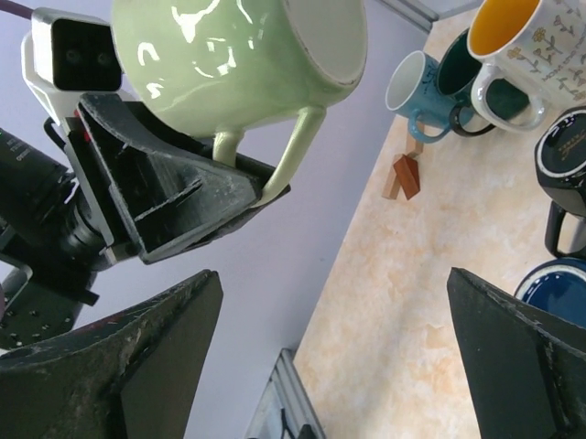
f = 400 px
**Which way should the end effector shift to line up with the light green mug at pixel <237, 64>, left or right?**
left

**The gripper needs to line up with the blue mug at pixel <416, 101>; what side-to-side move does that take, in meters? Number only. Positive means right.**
+0.095

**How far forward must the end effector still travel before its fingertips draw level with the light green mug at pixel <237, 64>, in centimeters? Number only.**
6.8

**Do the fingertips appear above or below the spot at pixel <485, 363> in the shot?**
above

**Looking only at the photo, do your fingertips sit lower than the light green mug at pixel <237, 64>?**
yes

